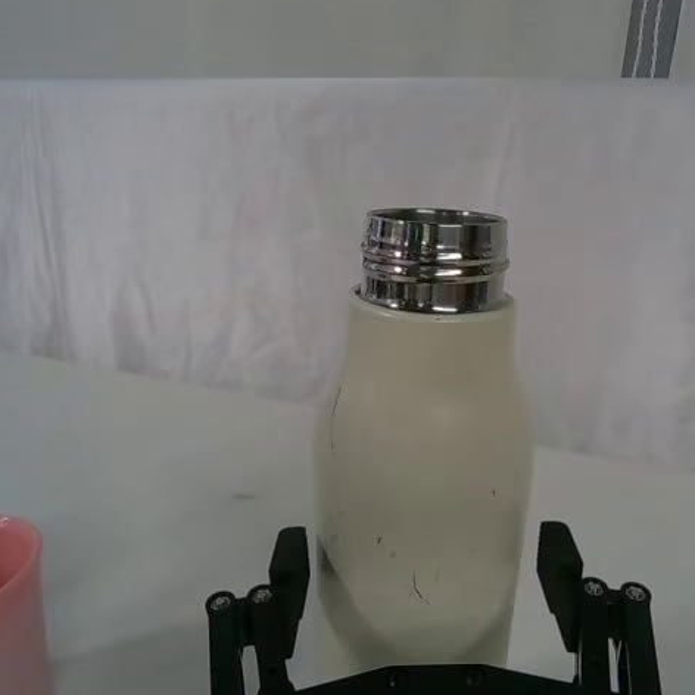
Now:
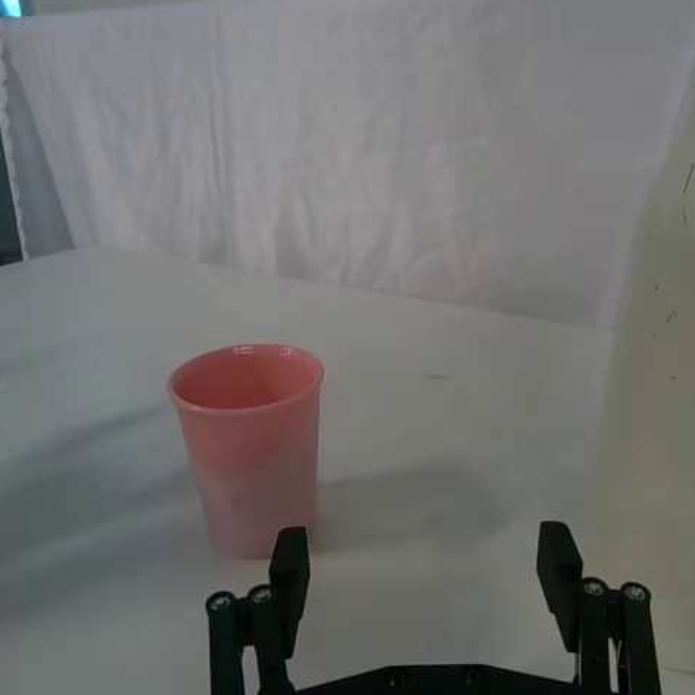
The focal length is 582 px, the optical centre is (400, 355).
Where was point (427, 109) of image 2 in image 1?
[259, 203]
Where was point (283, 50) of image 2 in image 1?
[111, 137]
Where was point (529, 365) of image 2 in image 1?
hidden
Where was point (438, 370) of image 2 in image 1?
[250, 487]
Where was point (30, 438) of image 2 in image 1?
out of view
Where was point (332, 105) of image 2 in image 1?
[164, 194]
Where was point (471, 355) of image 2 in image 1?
[291, 466]
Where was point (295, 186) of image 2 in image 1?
[130, 273]
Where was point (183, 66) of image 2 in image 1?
[5, 146]
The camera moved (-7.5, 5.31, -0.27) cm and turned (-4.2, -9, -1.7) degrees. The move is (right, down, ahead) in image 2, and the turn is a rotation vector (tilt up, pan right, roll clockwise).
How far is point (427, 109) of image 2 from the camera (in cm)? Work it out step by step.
Same point in image 1: (259, 203)
Lens distortion: small
Corrected for the turn = (259, 203) rotated by (4.2, 9, 1.7) degrees = (356, 158)
Parallax in x = 356 − 427 = -71 px
Pixels from centre = 356 − 400 = -44 px
Depth = (focal length × move right − pixels from centre × move ahead) ÷ parallax = (582 × (-7.5) − (-44) × (-0.27)) ÷ (-71) = (-4365 − 11.88) ÷ (-71) = -4376.88 ÷ (-71) = 61.6 cm
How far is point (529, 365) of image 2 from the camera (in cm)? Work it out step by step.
Same point in image 1: hidden, so can't triangulate
Depth ≈ 46.5 cm
